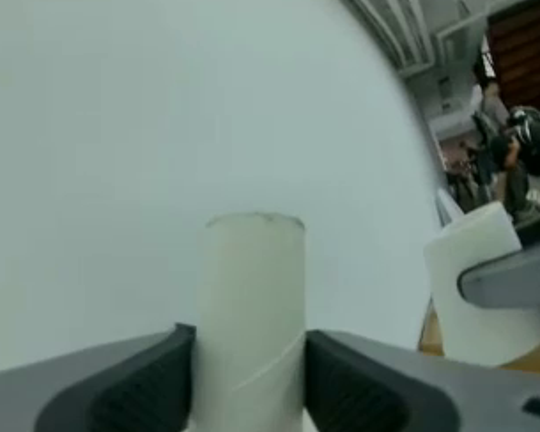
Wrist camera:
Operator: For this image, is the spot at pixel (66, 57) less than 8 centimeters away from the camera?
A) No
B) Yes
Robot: A) No
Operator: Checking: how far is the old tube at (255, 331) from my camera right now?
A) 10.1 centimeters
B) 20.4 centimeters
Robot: A) 10.1 centimeters
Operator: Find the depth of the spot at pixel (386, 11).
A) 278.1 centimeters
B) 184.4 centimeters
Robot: B) 184.4 centimeters
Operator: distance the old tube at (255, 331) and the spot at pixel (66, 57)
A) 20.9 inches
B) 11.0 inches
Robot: B) 11.0 inches
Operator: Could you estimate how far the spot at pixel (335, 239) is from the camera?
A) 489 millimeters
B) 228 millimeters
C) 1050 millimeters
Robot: A) 489 millimeters
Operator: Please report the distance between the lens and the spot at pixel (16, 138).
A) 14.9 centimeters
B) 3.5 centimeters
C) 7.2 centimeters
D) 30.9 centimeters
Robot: A) 14.9 centimeters
